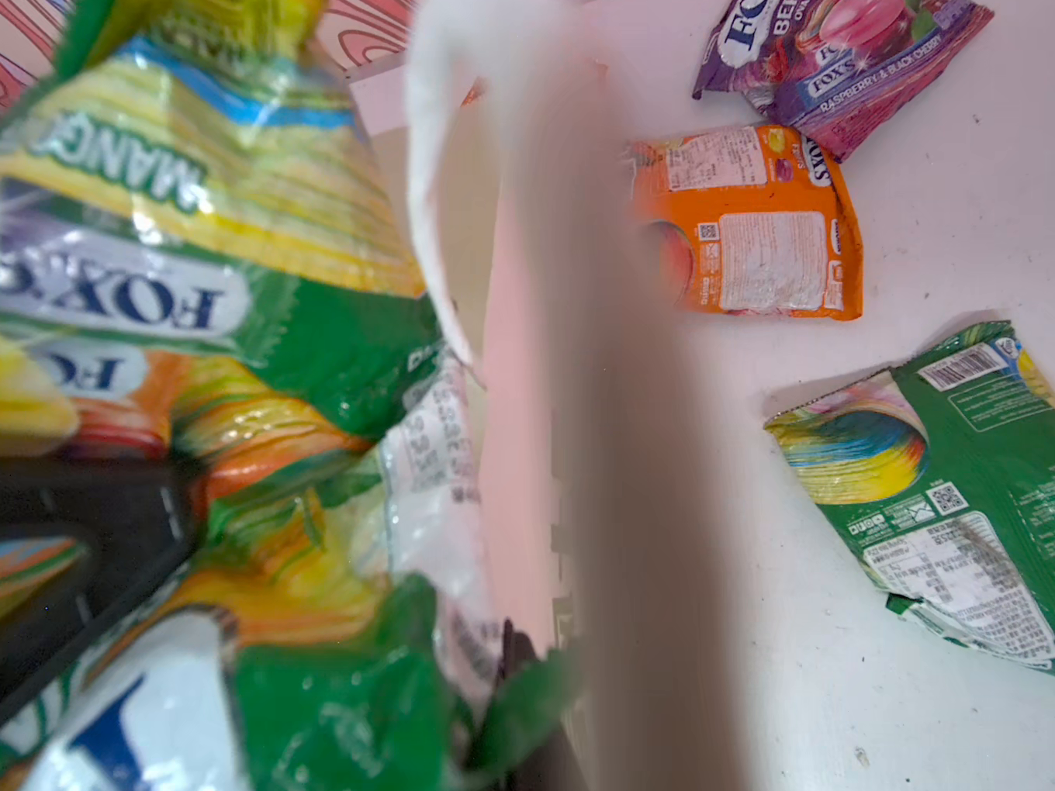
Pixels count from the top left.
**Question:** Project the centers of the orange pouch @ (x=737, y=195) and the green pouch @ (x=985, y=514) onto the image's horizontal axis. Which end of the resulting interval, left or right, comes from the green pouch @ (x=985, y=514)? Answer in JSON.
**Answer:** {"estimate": "right"}

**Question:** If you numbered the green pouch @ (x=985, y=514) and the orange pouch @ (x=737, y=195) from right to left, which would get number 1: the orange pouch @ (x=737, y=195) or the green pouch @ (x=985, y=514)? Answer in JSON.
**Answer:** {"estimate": "the green pouch"}

